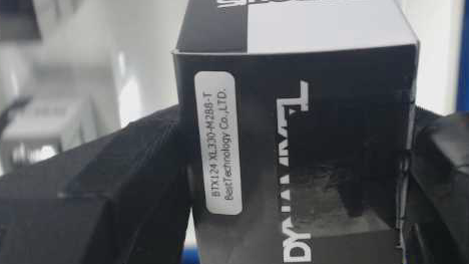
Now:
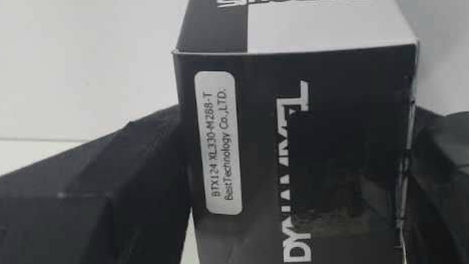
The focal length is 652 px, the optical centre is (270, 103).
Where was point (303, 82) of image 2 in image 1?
moved
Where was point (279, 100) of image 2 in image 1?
moved
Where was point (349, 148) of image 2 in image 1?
moved
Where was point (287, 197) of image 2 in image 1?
moved
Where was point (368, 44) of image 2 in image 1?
moved
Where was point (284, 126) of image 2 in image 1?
moved
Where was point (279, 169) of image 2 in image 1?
moved
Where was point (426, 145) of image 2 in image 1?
on the gripper
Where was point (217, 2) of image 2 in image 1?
moved
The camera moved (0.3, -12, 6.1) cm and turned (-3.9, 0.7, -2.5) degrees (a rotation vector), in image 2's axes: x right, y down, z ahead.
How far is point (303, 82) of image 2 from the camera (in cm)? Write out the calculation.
In image 1: it moved, so can't triangulate
Depth ≈ 12.5 cm
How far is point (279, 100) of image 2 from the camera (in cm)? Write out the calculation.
In image 1: it moved, so can't triangulate
Depth ≈ 12.7 cm
